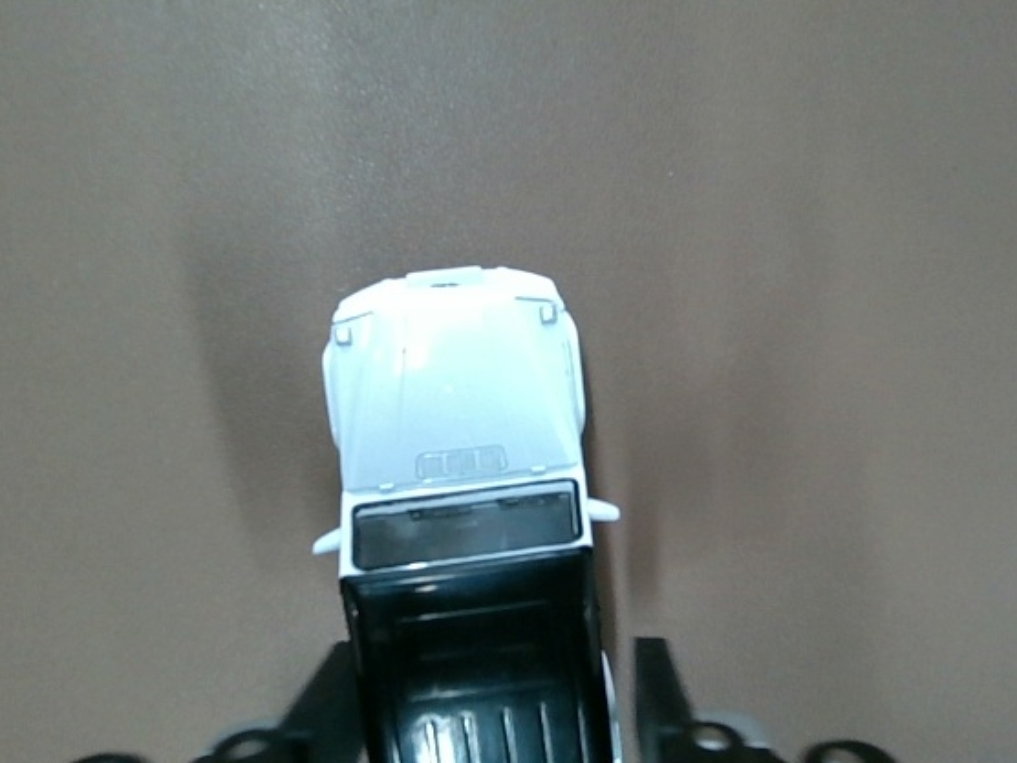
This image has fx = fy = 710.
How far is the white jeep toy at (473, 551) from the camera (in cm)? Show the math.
Real size ≈ 4.4 cm
Endpoints: (339, 554), (593, 550)
Size in pixels = √((593 - 339)² + (554 - 550)²) = 254 px
Depth = focal length × real size / size in pixels = 710 × 4.4 / 254 = 12.3 cm
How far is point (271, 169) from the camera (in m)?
0.158
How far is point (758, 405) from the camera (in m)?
0.172
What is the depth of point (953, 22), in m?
0.166
